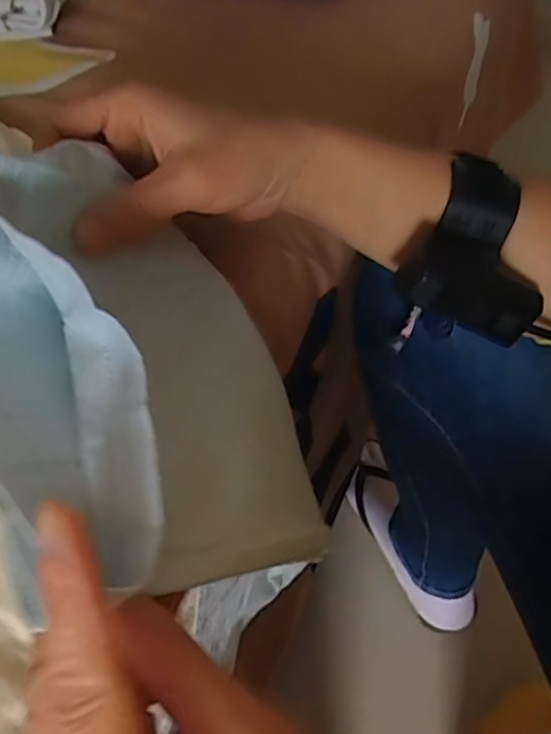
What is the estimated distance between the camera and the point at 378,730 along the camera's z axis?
0.646m

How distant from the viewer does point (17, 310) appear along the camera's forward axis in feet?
0.781

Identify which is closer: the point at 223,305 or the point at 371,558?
the point at 223,305

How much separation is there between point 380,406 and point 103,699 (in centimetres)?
33.3

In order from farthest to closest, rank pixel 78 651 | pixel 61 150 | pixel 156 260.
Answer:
pixel 156 260, pixel 61 150, pixel 78 651

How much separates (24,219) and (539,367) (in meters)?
0.281

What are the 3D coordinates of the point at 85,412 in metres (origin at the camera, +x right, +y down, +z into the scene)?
(-0.064, 0.015, 0.206)

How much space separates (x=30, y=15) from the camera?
431 millimetres

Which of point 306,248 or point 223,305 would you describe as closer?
point 223,305

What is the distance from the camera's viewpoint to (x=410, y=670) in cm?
66.9

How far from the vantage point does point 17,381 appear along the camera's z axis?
21.8cm

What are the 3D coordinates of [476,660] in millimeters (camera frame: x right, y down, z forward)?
(210, 306, 666)

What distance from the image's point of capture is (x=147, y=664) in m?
0.184

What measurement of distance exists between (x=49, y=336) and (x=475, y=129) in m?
1.264

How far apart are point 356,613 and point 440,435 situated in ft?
1.172

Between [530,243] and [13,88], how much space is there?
0.349 meters

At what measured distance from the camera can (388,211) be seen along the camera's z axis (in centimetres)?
30.2

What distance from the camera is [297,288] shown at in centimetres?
36.7

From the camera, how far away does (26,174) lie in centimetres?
22.2

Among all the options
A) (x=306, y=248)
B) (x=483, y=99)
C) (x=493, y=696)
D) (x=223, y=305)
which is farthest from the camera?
(x=483, y=99)

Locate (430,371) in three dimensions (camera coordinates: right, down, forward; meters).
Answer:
(0.096, 0.002, 0.381)

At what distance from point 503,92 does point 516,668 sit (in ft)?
3.301
